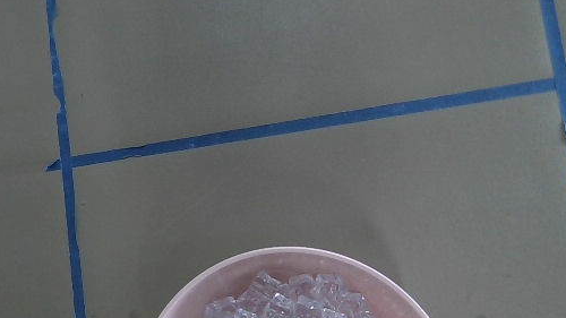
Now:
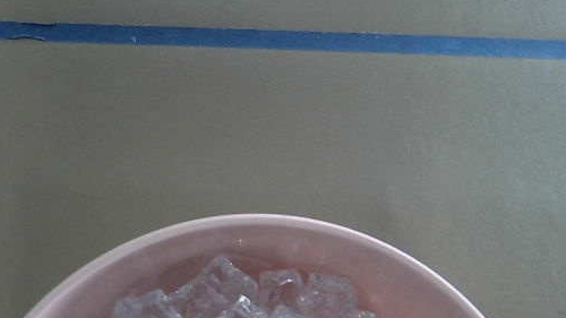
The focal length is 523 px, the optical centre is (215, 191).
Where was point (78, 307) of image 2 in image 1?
[184, 311]
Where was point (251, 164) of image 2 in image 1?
[278, 210]
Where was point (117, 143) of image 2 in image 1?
[193, 210]
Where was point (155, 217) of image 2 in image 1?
[223, 253]
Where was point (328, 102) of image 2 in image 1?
[321, 162]
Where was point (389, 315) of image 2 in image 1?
[367, 293]
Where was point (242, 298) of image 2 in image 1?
[277, 294]
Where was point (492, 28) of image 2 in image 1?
[425, 92]
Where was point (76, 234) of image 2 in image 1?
[178, 270]
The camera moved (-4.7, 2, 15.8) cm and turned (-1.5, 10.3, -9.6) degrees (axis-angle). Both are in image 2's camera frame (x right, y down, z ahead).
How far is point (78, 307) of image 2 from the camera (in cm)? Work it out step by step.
Match in image 1: (184, 311)
Lens distortion: small
Without the rotation = (184, 311) rotated by (1.5, -10.3, 9.6) degrees = (69, 285)
Parallax in y = 285 - 307 = -22 px
Pixels from centre = 285 - 191 = 94 px
Depth = (focal length * move down - pixels from centre * move ahead) / parallax = (523 * 2 - 94 * 15.8) / (-22) = (1046 - 1485.2) / (-22) = -439.2 / (-22) = 20.0 cm
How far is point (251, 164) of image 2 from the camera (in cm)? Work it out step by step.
Match in image 1: (278, 210)
Lens distortion: small
Without the rotation = (278, 210) rotated by (1.5, -10.3, 9.6) degrees = (181, 199)
Parallax in x = 181 - 251 = -70 px
Pixels from centre = 181 - 215 = -34 px
Depth = (focal length * move right - pixels from centre * move ahead) / parallax = (523 * (-4.7) - (-34) * 15.8) / (-70) = (-2458.1 - (-537.2)) / (-70) = -1920.9 / (-70) = 27.4 cm
